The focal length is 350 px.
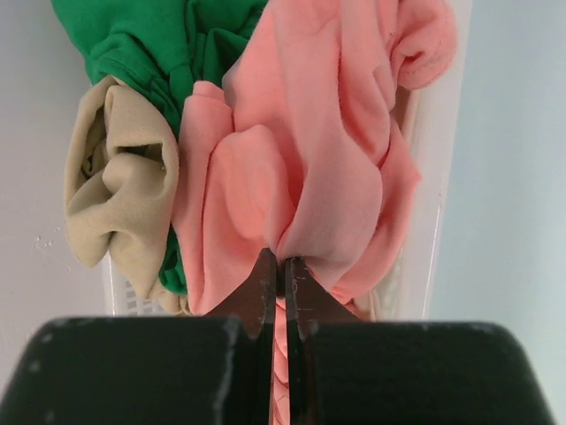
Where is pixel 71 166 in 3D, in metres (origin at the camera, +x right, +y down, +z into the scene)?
(-0.102, -0.020, 0.166)

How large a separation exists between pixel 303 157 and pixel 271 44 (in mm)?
53

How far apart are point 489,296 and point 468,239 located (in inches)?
1.54

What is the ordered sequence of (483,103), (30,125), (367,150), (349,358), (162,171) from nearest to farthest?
(349,358), (367,150), (162,171), (483,103), (30,125)

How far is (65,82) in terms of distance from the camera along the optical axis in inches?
11.03

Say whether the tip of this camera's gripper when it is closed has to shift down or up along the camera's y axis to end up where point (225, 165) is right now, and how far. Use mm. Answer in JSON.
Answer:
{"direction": "up", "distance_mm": 37}

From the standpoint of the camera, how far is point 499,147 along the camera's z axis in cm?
20.7

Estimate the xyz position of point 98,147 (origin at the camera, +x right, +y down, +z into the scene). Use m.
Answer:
(-0.093, -0.031, 0.174)

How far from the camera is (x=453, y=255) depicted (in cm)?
23.0

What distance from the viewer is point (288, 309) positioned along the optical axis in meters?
0.084

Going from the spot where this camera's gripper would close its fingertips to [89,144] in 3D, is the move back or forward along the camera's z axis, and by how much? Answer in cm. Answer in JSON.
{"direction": "forward", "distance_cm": 2.3}

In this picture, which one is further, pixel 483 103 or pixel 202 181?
pixel 483 103

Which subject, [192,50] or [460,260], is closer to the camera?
[192,50]

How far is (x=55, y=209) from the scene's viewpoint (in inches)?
10.83

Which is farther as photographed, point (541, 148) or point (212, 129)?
point (541, 148)

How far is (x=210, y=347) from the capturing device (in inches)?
1.29

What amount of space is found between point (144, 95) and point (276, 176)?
86 millimetres

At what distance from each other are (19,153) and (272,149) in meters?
0.224

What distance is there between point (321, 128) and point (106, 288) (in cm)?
27.2

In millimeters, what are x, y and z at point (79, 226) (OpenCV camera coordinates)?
(-88, 7, 148)

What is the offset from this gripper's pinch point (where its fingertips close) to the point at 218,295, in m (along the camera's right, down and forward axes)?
(-0.027, 0.021, 0.008)

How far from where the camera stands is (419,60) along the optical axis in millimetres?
125

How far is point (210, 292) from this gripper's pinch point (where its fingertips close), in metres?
0.038

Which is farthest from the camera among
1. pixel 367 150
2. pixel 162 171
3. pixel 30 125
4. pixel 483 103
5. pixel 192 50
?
pixel 30 125

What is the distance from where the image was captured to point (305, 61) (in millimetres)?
126

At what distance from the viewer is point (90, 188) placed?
157 millimetres

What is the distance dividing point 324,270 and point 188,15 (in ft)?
0.499
